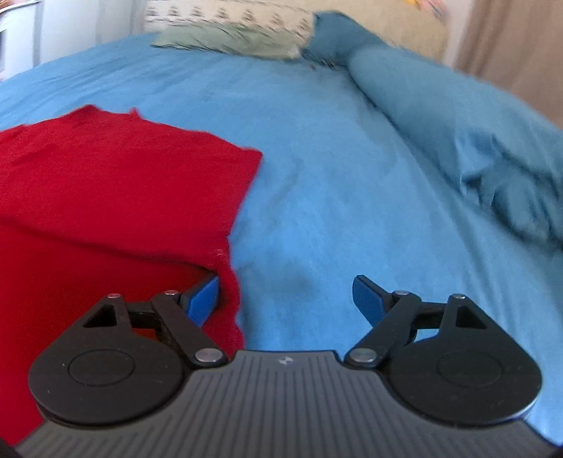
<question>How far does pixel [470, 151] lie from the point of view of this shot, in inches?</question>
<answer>About 11.8 in</answer>
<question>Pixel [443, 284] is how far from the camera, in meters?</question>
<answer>About 0.205 m</answer>
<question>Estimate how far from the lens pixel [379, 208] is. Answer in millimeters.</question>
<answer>About 276 mm</answer>
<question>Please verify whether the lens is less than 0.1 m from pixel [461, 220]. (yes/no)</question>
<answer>No</answer>
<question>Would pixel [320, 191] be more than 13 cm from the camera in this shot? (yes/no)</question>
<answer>Yes</answer>
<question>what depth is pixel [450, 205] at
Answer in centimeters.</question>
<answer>About 30.9 cm</answer>
